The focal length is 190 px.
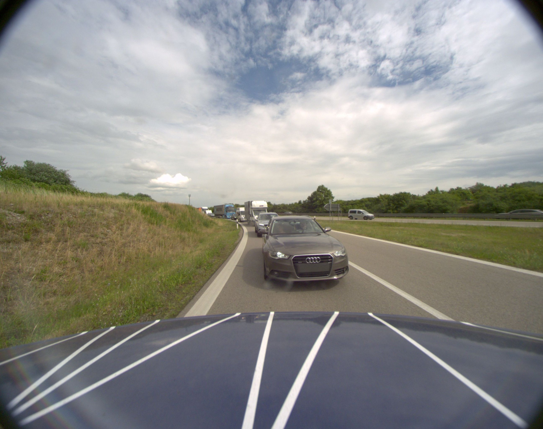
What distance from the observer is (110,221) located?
9.21 metres

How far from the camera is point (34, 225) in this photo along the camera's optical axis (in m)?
6.03

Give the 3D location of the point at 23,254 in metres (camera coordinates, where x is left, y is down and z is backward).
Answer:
(6.51, 0.98, -4.97)

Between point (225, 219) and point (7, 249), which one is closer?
point (7, 249)

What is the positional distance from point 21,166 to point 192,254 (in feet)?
189

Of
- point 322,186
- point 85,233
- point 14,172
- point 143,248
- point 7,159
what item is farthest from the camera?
point 322,186

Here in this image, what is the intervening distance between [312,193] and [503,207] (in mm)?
50815

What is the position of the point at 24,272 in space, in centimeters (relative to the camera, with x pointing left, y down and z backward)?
(593, 132, -456)

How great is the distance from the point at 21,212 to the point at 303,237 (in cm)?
925

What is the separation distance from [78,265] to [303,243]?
6.76 metres

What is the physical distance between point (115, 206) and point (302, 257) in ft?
40.9

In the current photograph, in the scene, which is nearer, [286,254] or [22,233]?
[286,254]

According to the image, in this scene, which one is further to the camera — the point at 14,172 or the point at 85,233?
the point at 14,172

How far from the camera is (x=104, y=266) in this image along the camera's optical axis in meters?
6.24

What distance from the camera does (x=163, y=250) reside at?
30.3ft

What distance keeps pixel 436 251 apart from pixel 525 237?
43.8 feet

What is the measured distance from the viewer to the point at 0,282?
4.11 meters

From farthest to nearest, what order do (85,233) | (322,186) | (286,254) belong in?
(322,186) > (85,233) > (286,254)

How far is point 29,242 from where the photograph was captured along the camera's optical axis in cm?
540

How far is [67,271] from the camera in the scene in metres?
5.25

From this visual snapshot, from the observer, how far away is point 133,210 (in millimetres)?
11893

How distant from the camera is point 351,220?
3217 centimetres

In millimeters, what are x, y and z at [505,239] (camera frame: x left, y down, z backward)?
(-15649, 1503, -12795)
